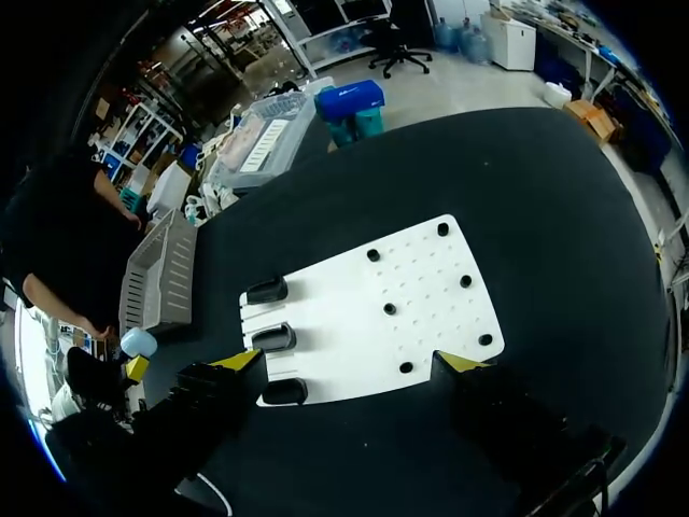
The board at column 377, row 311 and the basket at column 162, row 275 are 36.0 cm apart.
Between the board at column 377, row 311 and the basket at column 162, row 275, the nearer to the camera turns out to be the board.
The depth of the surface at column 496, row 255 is 20.6 cm.
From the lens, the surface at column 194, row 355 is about 31.6 cm away.
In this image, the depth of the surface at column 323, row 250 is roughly 28.1 cm.
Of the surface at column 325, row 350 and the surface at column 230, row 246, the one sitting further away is the surface at column 230, row 246.
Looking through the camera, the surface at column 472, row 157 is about 24.8 cm away.
